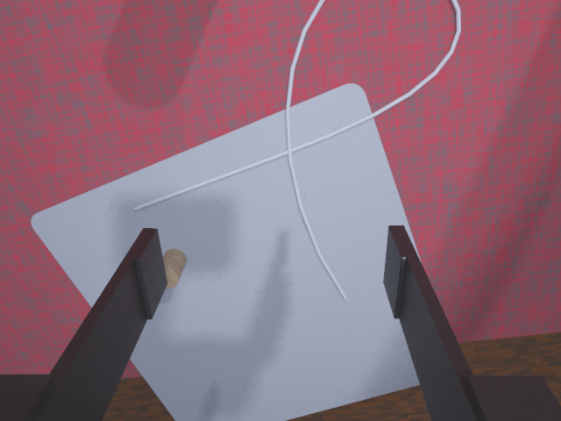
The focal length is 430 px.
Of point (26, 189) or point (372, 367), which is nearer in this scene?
point (26, 189)

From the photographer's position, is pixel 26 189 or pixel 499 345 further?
pixel 499 345

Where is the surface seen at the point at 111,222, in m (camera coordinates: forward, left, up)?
(0.396, 0.156, -0.011)

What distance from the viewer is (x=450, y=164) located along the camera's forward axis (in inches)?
14.28

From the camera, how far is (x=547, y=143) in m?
0.352

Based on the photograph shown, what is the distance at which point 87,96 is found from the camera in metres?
0.347

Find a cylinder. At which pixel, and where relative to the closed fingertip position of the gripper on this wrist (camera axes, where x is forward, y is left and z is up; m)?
(173, 266), offset (0.244, 0.093, -0.035)

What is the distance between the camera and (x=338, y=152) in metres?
0.361

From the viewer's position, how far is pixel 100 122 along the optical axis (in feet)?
1.169

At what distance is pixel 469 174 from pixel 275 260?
0.189 meters

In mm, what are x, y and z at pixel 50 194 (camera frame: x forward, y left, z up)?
(386, 208, 15)

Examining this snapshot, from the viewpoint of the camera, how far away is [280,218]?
389 millimetres

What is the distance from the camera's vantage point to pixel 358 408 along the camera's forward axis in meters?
1.795

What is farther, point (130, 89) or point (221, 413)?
point (221, 413)

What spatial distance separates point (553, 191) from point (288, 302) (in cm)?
25.9

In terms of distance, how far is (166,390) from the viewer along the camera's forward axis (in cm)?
48.7

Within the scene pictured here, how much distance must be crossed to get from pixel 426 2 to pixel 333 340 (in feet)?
1.060

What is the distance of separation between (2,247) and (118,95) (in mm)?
200
